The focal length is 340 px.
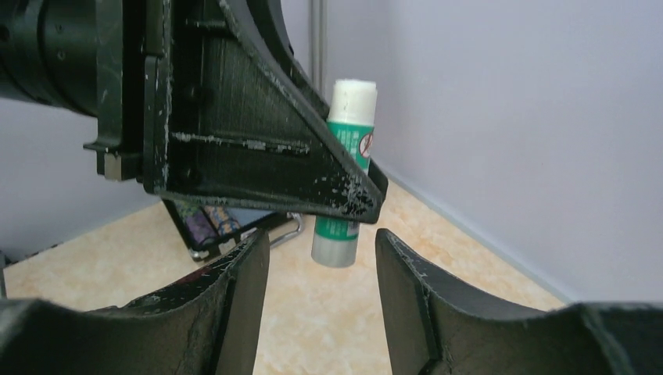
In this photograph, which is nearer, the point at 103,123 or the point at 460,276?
the point at 103,123

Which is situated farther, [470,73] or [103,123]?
[470,73]

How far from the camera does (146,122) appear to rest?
117 mm

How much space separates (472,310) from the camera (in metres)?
0.07

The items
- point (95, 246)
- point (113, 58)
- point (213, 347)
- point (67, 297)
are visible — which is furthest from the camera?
point (95, 246)

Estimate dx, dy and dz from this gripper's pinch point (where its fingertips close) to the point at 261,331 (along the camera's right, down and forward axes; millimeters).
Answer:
(-102, 194, 360)

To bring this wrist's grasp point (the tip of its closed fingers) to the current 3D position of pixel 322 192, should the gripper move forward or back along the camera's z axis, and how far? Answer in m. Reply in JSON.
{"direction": "back", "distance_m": 0.021}

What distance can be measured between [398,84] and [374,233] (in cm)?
30.7

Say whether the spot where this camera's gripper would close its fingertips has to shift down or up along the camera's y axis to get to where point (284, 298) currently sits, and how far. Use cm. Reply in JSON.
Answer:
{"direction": "down", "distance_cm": 15.6}

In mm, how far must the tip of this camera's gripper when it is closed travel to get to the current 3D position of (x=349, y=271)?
461

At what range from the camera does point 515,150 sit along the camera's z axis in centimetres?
55.7

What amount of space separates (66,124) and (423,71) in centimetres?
63.8

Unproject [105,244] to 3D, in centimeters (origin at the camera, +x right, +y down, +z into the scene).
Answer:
(-41.6, 10.0, 61.7)

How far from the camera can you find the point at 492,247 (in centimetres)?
64.6

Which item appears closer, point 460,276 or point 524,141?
point 524,141

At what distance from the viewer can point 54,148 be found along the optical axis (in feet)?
1.90

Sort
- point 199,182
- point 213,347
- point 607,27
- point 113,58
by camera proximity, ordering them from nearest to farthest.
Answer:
1. point 213,347
2. point 113,58
3. point 199,182
4. point 607,27

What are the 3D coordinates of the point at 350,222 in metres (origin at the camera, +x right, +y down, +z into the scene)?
(0.007, 0.012, 0.130)

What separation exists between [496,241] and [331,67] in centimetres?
54.1

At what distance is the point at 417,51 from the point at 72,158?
660 millimetres

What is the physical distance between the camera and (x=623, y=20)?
0.39 m

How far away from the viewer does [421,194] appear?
745 millimetres

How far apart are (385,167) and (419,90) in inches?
8.49

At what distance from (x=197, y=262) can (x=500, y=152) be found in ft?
1.82

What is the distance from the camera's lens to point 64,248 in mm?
607

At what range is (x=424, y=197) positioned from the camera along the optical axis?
73.8cm

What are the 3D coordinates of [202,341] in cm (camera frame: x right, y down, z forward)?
(-2.6, 3.0, 6.7)
